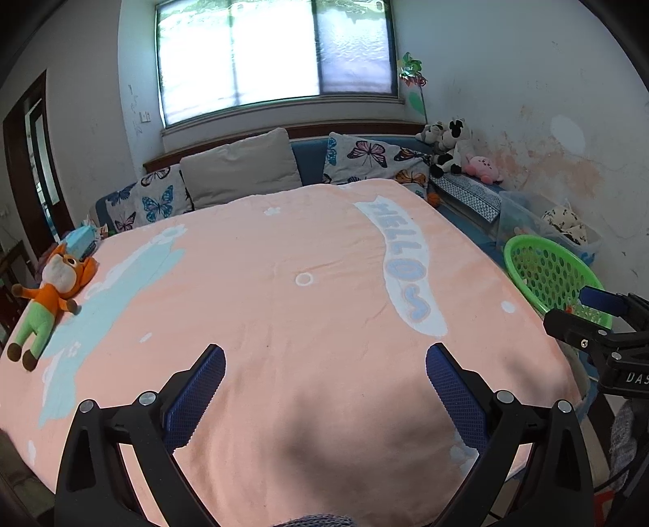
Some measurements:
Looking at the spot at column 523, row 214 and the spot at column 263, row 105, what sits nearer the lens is the spot at column 523, row 214.
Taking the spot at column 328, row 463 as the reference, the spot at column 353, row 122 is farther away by 128 centimeters.
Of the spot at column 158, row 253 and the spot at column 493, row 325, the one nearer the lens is the spot at column 493, row 325.
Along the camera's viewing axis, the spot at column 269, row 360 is 23 centimeters out.
